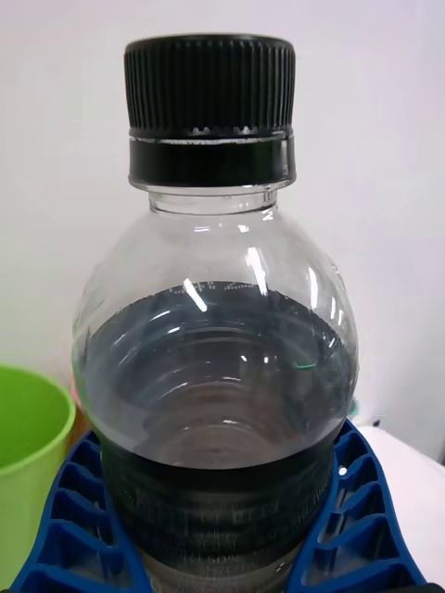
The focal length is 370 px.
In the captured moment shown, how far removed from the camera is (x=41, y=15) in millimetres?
292

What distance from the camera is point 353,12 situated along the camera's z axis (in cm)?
45.9

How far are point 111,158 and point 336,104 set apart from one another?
1.068 feet

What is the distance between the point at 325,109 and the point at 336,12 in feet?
0.353

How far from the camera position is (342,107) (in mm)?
502

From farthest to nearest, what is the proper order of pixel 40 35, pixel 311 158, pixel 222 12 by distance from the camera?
pixel 311 158
pixel 222 12
pixel 40 35

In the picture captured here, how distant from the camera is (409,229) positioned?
27.15 inches

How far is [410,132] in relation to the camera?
0.596 m

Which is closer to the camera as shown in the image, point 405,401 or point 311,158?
point 311,158

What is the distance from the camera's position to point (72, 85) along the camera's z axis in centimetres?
31.7

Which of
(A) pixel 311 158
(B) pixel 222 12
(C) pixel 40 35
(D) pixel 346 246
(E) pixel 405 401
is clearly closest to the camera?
(C) pixel 40 35

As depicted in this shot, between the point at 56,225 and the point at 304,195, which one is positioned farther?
the point at 304,195

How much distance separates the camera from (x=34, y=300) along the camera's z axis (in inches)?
13.79

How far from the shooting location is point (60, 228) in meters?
0.345

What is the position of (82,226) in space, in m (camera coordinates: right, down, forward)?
(-0.136, -0.070, 0.356)

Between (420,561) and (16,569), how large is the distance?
0.520m

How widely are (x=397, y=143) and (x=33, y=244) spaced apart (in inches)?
22.07

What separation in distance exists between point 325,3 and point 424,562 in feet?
2.423

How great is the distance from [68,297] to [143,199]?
0.127 metres

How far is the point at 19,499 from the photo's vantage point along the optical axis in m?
0.226

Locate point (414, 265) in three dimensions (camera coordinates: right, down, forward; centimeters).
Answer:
(39.6, -6.7, 74.1)

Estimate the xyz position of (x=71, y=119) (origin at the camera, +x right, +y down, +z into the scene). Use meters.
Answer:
(-0.134, -0.161, 0.325)

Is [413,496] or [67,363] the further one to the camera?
[413,496]
